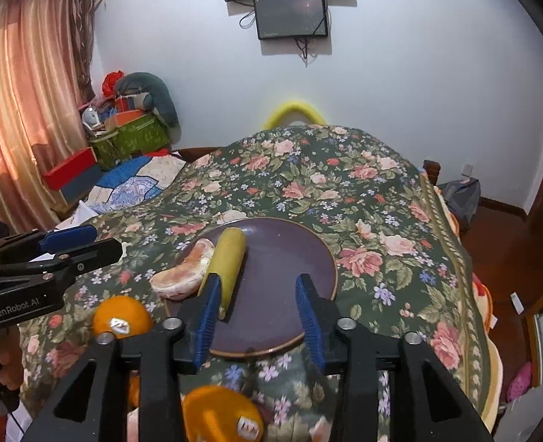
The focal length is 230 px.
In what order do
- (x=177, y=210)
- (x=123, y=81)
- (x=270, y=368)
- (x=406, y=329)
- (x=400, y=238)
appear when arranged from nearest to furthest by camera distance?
(x=270, y=368) → (x=406, y=329) → (x=400, y=238) → (x=177, y=210) → (x=123, y=81)

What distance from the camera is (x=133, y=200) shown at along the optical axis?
791 mm

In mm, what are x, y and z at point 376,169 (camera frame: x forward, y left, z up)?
(475, -239, 117)

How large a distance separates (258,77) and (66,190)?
1.243 metres

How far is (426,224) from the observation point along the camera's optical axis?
349mm

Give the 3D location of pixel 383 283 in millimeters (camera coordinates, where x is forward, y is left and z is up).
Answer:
(229, -127, -69)

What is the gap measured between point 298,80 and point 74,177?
132.0cm

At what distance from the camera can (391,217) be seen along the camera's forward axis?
34.5 cm

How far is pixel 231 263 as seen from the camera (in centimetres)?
24.1

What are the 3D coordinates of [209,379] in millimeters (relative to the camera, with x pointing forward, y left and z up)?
(163, 53, -142)

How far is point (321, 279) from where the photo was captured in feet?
0.757

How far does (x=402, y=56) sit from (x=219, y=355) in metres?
1.502

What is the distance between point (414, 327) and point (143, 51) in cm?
204.0

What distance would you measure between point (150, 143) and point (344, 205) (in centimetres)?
152.6

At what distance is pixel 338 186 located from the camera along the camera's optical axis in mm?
439

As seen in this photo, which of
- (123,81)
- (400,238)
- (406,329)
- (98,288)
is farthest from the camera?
(123,81)

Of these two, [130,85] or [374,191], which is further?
[130,85]

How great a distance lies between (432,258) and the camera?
0.850ft

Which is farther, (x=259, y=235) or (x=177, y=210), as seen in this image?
(x=177, y=210)

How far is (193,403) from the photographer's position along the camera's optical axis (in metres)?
0.110

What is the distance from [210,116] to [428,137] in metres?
1.481

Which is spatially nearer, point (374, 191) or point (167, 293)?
point (167, 293)

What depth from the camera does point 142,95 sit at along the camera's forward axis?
4.089ft
